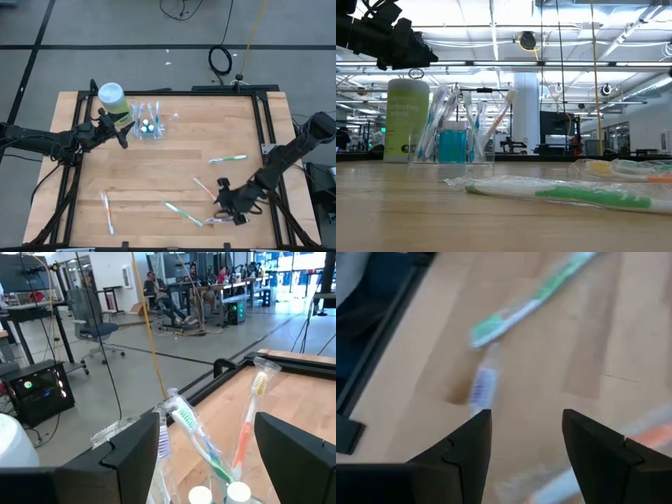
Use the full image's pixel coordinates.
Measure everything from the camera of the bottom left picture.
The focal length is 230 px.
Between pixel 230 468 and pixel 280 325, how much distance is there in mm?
4705

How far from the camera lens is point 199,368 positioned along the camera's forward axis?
286.0 centimetres

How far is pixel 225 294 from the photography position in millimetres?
4787

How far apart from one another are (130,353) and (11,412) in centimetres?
195.1

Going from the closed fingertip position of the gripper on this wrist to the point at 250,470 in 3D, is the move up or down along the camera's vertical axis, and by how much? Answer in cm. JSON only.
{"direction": "down", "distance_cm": 12.5}

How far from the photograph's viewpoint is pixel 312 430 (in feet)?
1.330

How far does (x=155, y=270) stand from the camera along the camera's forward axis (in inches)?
185.67

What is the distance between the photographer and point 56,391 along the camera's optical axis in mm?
2260

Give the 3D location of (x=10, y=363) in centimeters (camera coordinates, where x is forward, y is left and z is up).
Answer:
(215.7, 142.7, 12.9)

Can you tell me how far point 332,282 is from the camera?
1031mm

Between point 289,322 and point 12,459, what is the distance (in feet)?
16.273

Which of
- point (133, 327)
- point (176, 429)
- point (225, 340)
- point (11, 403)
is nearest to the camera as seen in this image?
point (176, 429)

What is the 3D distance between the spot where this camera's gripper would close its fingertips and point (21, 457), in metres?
0.113

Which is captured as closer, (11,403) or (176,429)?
(176,429)

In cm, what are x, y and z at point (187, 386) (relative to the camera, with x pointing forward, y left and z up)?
(245.1, -22.1, -9.5)

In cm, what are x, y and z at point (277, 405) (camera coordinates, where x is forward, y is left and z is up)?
(49.3, -24.8, -6.3)

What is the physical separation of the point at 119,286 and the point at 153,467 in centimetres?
581.0

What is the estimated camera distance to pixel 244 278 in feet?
15.787

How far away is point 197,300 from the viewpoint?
4.614 metres

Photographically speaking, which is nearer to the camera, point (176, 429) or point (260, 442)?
point (260, 442)

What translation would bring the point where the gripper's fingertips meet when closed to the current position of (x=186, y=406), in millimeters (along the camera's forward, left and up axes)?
(117, 0, -8)

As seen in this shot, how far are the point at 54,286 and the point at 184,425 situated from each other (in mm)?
3017

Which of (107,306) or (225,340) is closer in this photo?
(225,340)

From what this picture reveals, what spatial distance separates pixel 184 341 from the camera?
3974 millimetres

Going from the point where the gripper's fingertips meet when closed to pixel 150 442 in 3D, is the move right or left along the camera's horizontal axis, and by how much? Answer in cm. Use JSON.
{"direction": "left", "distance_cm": 2.5}

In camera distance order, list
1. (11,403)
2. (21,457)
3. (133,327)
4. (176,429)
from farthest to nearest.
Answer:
(133,327) → (11,403) → (176,429) → (21,457)

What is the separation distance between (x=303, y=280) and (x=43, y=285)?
490.1 centimetres
